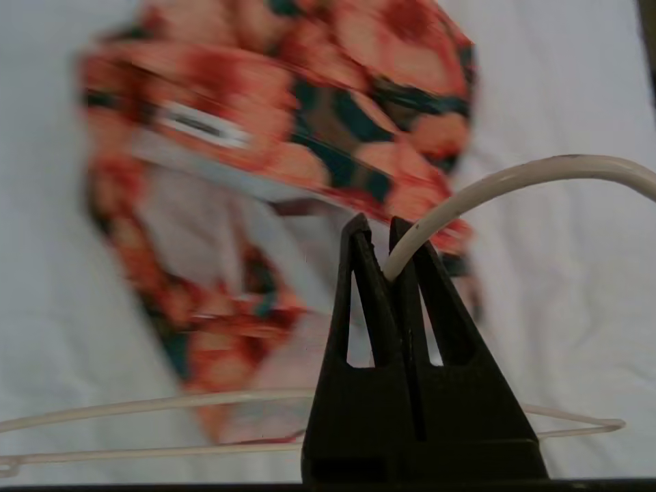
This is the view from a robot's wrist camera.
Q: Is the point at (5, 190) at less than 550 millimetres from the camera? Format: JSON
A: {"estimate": true}
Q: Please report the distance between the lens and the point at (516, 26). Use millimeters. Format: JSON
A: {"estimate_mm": 373}
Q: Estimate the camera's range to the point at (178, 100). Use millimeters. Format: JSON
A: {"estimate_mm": 282}
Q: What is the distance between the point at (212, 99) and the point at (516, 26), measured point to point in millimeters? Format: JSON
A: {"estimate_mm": 271}
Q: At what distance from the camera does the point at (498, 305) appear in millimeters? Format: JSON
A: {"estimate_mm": 377}
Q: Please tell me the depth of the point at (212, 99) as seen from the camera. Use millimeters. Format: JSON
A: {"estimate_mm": 278}
